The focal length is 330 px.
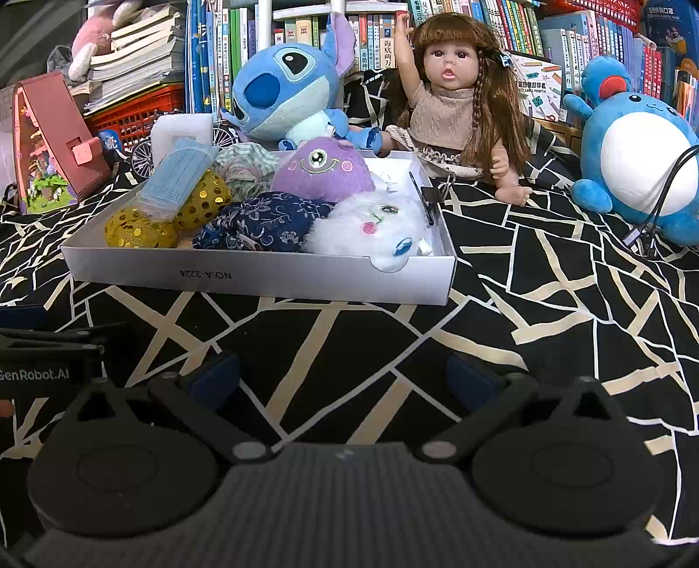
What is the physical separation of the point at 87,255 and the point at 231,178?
0.448ft

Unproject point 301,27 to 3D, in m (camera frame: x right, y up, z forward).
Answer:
(-0.067, 0.375, 0.376)

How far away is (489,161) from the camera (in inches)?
13.08

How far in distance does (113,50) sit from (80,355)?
61.3cm

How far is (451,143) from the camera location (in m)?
0.351

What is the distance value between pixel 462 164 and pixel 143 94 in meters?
0.484

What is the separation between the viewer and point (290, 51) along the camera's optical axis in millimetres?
310

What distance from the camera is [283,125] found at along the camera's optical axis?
1.154ft

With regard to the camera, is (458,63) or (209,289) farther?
(458,63)

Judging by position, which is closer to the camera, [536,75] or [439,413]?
[439,413]

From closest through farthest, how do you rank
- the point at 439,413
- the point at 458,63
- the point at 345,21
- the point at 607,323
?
the point at 439,413
the point at 607,323
the point at 458,63
the point at 345,21

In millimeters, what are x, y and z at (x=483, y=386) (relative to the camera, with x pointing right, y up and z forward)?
(44, -35, 95)

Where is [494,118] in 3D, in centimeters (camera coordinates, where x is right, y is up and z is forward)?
(17.0, 18.4, 31.2)

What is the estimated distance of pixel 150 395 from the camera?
0.072 m

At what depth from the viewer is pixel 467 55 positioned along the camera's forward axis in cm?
28.0

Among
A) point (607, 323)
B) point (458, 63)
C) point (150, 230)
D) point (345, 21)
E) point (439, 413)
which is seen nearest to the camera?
point (439, 413)

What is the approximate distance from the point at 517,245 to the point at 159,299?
27.4cm

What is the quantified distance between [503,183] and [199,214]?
30.9 cm

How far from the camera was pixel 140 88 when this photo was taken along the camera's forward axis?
14.48 inches

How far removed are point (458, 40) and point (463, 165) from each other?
152 millimetres

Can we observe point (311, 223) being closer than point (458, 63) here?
Yes

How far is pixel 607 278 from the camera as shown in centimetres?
20.4

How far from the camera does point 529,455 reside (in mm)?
48
